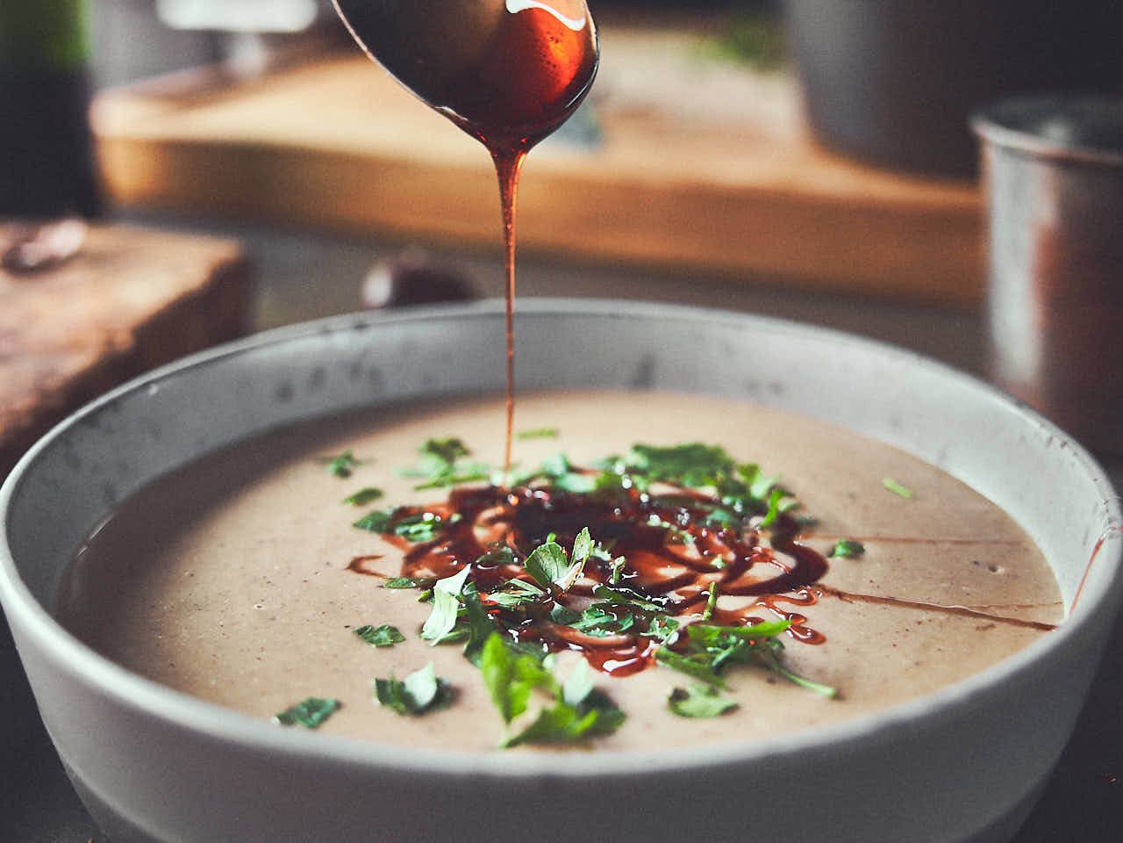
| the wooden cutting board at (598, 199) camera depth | 48.8 cm |
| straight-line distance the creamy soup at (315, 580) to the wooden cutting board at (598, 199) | 23.2 cm |
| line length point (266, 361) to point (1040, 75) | 21.5 cm |
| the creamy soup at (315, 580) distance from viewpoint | 27.6 cm |
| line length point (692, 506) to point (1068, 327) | 10.3 cm |
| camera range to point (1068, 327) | 36.0 cm |
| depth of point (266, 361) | 32.8 cm |
